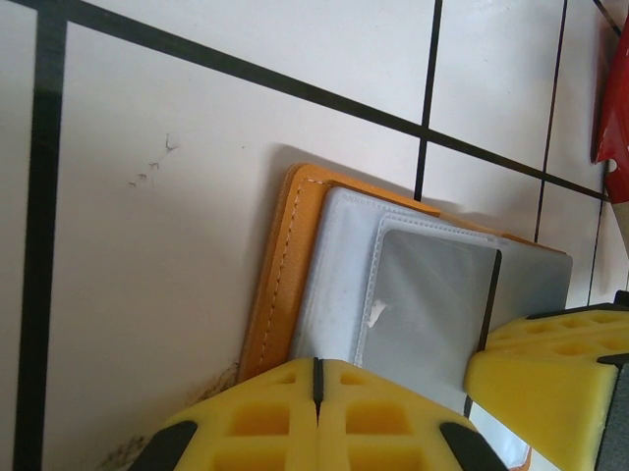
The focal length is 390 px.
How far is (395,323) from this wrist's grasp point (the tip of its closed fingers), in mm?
27

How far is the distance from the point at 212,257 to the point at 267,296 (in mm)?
15

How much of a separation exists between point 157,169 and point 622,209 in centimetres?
28.2

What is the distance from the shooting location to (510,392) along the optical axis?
0.119 meters

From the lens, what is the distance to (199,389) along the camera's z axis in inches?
3.28

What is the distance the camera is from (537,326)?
142mm

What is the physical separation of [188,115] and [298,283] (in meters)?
0.043

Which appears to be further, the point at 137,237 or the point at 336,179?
the point at 336,179

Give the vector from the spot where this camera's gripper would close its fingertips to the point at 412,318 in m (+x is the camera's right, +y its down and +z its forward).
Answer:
(0.027, -0.011, 0.017)

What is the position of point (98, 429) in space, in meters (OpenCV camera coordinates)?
(-0.040, 0.036, 0.071)

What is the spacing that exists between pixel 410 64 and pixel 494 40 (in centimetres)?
5.4

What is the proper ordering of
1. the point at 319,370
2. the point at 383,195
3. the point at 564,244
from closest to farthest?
the point at 319,370
the point at 383,195
the point at 564,244

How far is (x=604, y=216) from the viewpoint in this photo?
10.17 inches

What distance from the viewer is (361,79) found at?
10.4cm

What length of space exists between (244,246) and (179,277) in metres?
0.016

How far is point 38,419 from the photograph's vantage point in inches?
2.57

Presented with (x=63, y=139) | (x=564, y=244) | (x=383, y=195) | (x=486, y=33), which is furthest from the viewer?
(x=564, y=244)

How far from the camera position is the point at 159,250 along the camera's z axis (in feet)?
0.247

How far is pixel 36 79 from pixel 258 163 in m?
0.042

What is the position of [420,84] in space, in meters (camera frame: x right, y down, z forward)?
(0.033, -0.047, 0.120)

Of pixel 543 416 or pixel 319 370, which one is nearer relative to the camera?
pixel 319 370

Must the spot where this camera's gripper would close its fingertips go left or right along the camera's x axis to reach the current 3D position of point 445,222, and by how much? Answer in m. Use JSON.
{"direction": "right", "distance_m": 0.038}

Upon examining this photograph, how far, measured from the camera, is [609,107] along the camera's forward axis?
0.729 ft

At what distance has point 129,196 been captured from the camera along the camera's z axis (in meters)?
0.071

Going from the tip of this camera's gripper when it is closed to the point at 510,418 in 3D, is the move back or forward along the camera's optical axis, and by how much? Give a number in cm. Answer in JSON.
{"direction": "forward", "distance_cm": 2.5}

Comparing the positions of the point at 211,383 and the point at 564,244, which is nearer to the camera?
the point at 211,383

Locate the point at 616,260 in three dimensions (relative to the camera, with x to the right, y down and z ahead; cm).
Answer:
(22.8, 1.7, 28.8)
